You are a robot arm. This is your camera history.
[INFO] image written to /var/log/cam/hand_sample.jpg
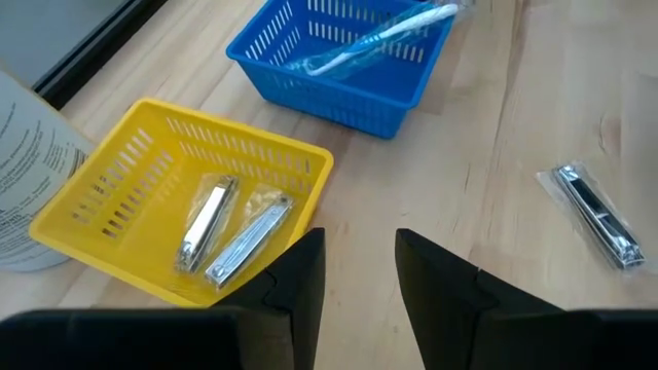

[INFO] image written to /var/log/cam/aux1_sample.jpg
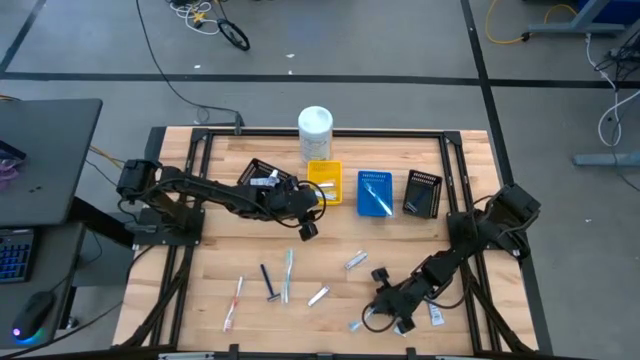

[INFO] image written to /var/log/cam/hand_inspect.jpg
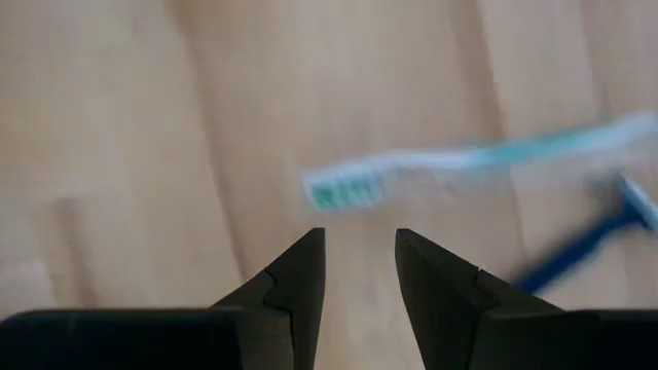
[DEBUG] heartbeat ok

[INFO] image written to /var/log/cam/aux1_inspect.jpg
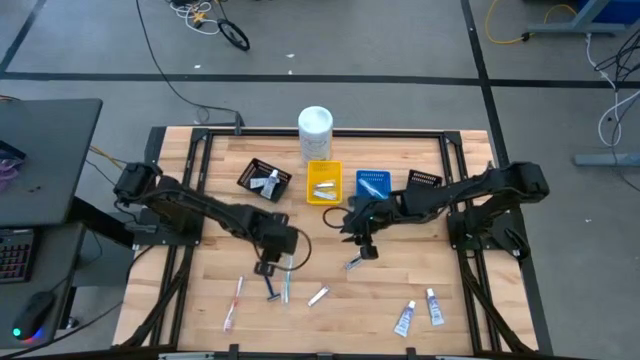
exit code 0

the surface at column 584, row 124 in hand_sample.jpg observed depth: 27.4 cm
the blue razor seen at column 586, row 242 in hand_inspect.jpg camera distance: 16.2 cm
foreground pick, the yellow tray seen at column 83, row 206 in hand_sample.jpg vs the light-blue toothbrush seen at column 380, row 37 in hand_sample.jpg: the yellow tray
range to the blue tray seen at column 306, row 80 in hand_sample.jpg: 24.2 cm
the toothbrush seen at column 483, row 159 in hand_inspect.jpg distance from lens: 15.8 cm
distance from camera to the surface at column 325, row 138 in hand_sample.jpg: 28.3 cm
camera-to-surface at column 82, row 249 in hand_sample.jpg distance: 21.4 cm
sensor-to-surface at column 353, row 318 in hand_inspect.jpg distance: 16.5 cm
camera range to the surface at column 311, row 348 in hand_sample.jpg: 8.2 cm
